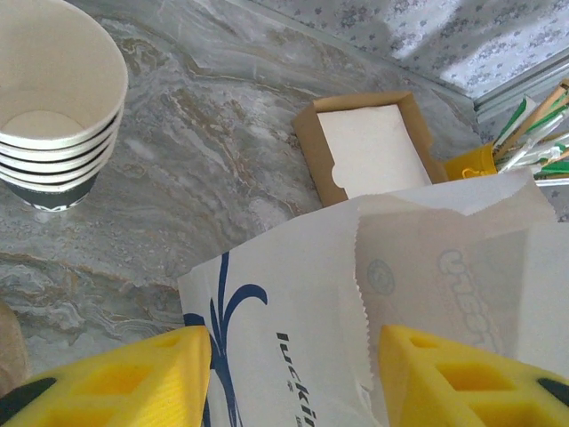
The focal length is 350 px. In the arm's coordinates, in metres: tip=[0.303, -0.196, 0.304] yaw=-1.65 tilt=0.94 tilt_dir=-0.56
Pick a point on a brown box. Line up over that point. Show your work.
Brown box: pixel (321, 162)
Spot straight below the gripper: (133, 342)
Gap right in the image ~ 0.191 m
Gap up in the image ~ 0.221 m
Image right, in the arm's axes = (cos(yaw), sin(yaw)) = (cos(-1.65), sin(-1.65)) = (-0.079, -0.997)
Image up, in the arm's axes = (-sin(yaw), cos(yaw)) = (0.997, -0.079)
Move = gap right * image right + gap up * image up = 0.191 * (-0.079, -0.997) + 0.221 * (0.997, -0.079) = (0.205, -0.208) m
Goal = tip + move = (0.303, -0.196) + (0.205, -0.208) = (0.508, -0.404) m
Distance to move = sqrt(0.205**2 + (-0.208)**2) = 0.292 m
Lined up already (within 0.02 m)? 0.292 >= 0.02, so no
